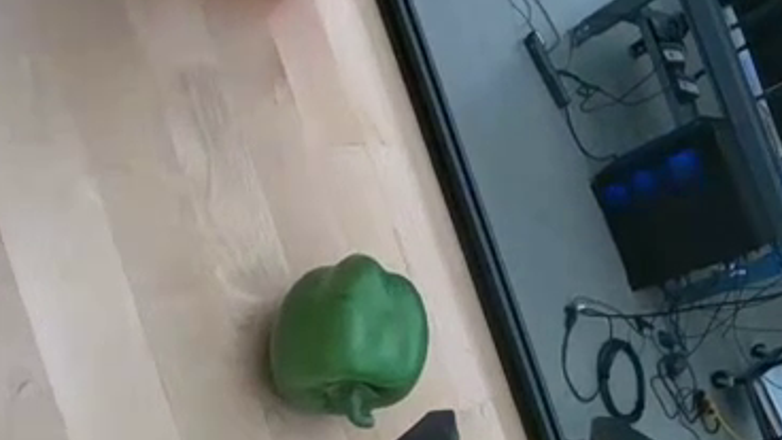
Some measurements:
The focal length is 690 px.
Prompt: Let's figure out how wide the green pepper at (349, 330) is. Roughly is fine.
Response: 0.08 m.

